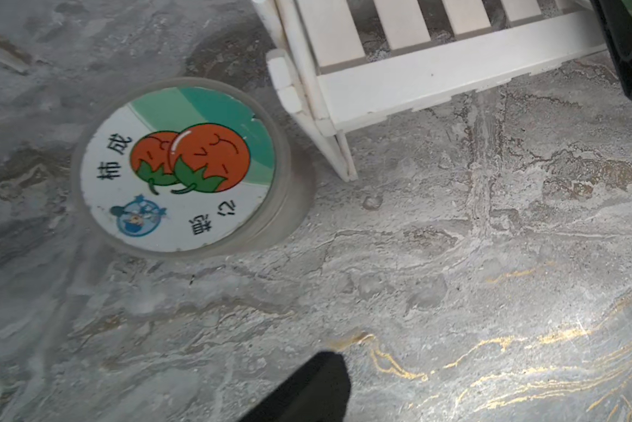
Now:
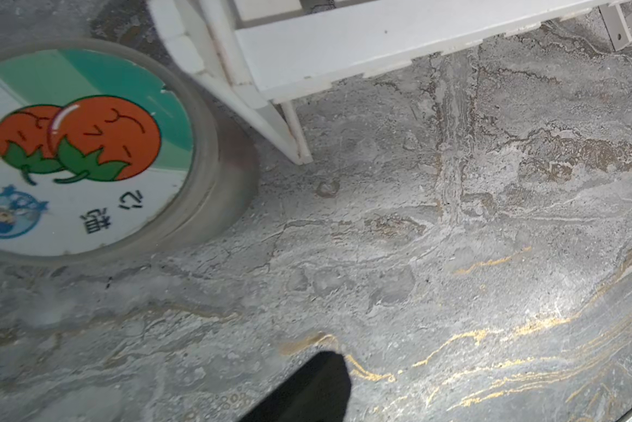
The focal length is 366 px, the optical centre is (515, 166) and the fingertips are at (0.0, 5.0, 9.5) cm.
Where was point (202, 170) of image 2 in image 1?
[280, 185]
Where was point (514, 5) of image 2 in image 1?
[538, 49]
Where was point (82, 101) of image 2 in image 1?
[193, 127]
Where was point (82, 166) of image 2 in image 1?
[191, 180]
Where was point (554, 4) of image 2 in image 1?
[572, 48]
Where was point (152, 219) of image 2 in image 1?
[241, 224]
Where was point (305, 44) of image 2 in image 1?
[369, 85]
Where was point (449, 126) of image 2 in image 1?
[480, 147]
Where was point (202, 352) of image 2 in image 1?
[264, 344]
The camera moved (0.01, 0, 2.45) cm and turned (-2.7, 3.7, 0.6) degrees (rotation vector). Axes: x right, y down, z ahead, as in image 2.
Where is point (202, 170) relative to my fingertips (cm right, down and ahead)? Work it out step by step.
Same point in image 1: (280, 185)
Lens distortion: small
Without the rotation = (280, 185) rotated by (2.7, -3.7, -0.6) degrees = (246, 171)
Shift in x = 246 − 202 = 44 px
Pixels from centre = 246 − 515 = -269 px
Depth = (focal length × move right − pixels from centre × move ahead) / shift = (366 × 0.01 − (-269) × 2.45) / 44 = (3.66 − (-659.05)) / 44 = 662.71 / 44 = 15.1 cm
Right of the camera = (x − centre x) × depth / focal length = (202 − 515) × 15.1 / 366 = -12.9 cm
Down from the camera = (y − centre y) × depth / focal length = (170 − 166) × 15.1 / 366 = 0.2 cm
From the fingertips = (right, down, depth) − fingertips = (-12.9, 0.2, 15.1) − (0.0, 5.0, 9.5) = (-12.9, -4.8, 5.6) cm
If I closed now, would that point be between the fingertips? no
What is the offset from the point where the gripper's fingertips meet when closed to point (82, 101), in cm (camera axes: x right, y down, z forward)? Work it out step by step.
Same point in image 1: (193, 127)
Lens distortion: small
Without the rotation = (193, 127) rotated by (2.7, -3.7, -0.6) degrees = (146, 110)
Shift in x = 146 − 82 = 64 px
Pixels from centre = 146 − 515 = -369 px
Depth = (focal length × move right − pixels from centre × move ahead) / shift = (366 × 0.01 − (-369) × 2.45) / 64 = (3.66 − (-904.05)) / 64 = 907.71 / 64 = 14.2 cm
Right of the camera ≈ -16.9 cm
Down from the camera ≈ -2.3 cm
From the fingertips = (right, down, depth) − fingertips = (-16.9, -2.3, 14.2) − (0.0, 5.0, 9.5) = (-16.9, -7.3, 4.7) cm
If I closed now, would that point be between the fingertips? no
